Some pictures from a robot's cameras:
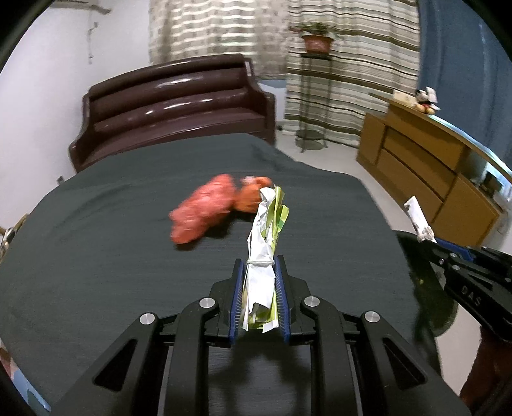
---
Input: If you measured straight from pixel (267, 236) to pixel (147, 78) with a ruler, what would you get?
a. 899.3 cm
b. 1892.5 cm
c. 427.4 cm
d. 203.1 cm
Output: d. 203.1 cm
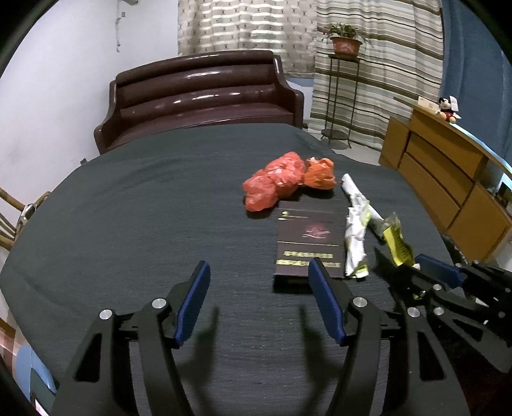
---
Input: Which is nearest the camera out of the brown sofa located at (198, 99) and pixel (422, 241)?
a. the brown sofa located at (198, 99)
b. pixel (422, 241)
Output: b. pixel (422, 241)
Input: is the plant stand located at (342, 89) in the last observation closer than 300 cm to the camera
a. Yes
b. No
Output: a. Yes
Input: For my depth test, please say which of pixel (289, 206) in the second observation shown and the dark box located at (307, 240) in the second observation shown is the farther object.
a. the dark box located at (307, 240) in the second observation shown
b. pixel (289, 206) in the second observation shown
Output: b. pixel (289, 206) in the second observation shown
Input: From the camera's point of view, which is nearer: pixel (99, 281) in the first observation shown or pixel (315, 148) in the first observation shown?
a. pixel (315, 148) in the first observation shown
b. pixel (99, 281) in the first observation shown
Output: b. pixel (99, 281) in the first observation shown
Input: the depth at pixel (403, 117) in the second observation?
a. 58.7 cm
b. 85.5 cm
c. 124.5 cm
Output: c. 124.5 cm
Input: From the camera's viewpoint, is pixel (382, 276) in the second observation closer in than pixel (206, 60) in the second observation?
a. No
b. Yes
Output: b. Yes
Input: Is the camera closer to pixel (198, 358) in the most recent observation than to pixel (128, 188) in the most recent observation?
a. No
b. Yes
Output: b. Yes
